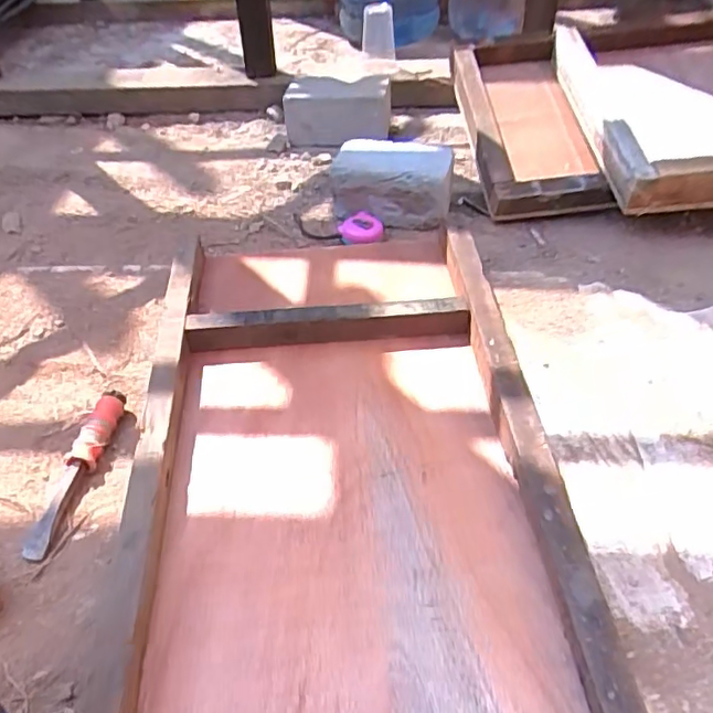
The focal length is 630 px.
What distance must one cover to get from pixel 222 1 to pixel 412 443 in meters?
1.784

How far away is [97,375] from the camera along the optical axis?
0.798 m

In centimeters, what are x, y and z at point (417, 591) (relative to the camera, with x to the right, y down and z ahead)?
(5.4, 20.6, 55.6)

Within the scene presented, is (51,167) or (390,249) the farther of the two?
(51,167)

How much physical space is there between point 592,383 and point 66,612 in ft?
2.017

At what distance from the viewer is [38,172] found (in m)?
1.257

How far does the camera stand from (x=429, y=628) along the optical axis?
21.00 inches

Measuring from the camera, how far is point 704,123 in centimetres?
108.8

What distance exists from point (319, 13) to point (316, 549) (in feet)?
6.084

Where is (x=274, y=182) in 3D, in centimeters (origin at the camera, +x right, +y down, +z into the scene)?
(-15.5, -32.6, 118.4)

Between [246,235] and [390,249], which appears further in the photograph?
[246,235]

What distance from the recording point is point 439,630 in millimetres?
534

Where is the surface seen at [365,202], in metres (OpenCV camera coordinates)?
(0.015, -0.251, 1.031)

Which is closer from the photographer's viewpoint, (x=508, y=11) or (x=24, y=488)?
(x=24, y=488)

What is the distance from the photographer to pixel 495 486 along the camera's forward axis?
62.5 cm

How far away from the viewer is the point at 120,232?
3.575ft

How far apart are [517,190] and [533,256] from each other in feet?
0.391

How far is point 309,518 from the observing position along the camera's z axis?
0.616 m

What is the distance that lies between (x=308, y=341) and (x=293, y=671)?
392 millimetres

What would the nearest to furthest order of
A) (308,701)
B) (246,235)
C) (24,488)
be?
(308,701) → (24,488) → (246,235)

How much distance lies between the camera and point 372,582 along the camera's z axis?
558 mm

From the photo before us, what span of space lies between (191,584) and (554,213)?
795 millimetres

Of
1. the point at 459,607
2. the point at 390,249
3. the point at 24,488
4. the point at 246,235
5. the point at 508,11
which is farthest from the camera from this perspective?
the point at 508,11
